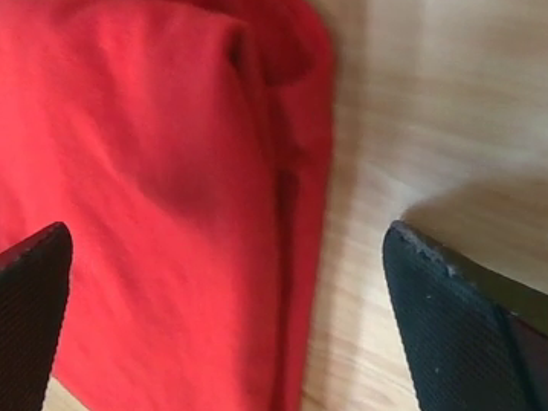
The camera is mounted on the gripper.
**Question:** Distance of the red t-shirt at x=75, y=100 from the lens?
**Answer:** 6.3 in.

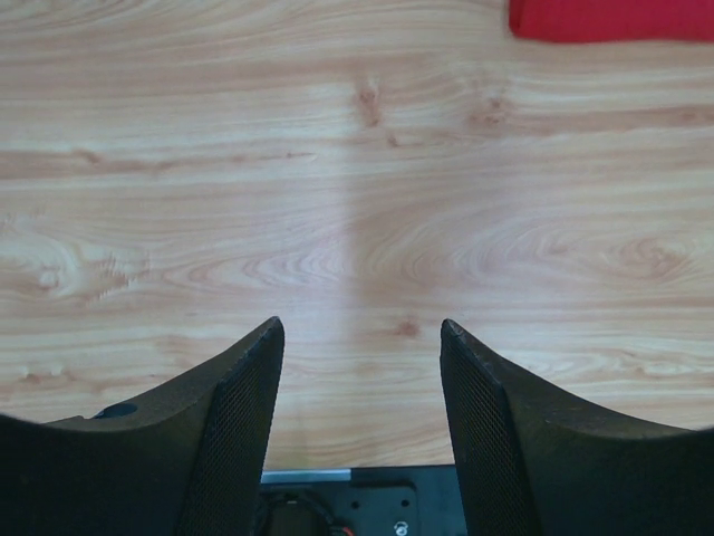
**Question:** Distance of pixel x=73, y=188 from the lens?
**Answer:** 12.8 in.

